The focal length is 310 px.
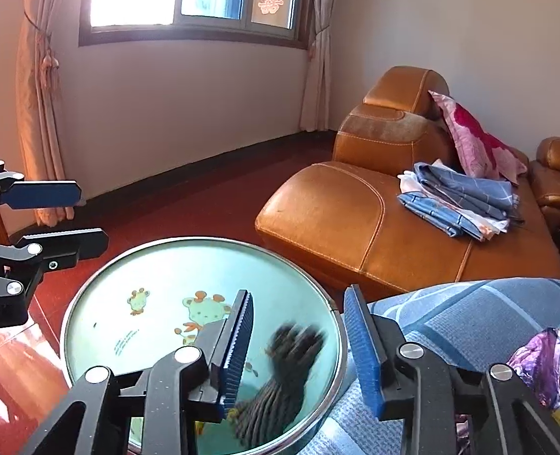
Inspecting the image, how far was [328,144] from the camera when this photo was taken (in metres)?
2.741

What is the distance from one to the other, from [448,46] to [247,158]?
186.4cm

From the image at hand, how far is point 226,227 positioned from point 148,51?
0.991 m

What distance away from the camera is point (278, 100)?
225.3cm

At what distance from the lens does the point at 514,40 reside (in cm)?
152.1

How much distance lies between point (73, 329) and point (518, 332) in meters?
0.366

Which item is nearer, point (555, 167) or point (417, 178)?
point (417, 178)

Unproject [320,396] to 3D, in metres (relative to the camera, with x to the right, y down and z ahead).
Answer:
(0.025, 0.110, 0.179)

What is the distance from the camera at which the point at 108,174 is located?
1.390 meters

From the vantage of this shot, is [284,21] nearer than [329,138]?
Yes

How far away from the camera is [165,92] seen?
1.465 meters

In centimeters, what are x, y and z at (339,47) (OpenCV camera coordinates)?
(52.1, -160.8, 238.8)

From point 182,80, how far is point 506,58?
2342 millimetres

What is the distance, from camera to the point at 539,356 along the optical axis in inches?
4.97

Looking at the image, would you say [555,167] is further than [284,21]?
No

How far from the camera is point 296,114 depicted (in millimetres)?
2517

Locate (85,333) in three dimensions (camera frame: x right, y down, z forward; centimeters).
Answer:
(-16.0, 8.7, 20.5)

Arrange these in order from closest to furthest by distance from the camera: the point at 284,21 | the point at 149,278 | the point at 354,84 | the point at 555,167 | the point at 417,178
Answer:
the point at 149,278
the point at 417,178
the point at 555,167
the point at 284,21
the point at 354,84

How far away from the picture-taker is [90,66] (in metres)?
1.059

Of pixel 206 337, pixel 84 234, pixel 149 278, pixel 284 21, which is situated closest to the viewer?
pixel 206 337

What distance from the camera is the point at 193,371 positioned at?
6.9 cm

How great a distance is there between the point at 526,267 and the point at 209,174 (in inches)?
71.36

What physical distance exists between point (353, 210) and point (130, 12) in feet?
4.590
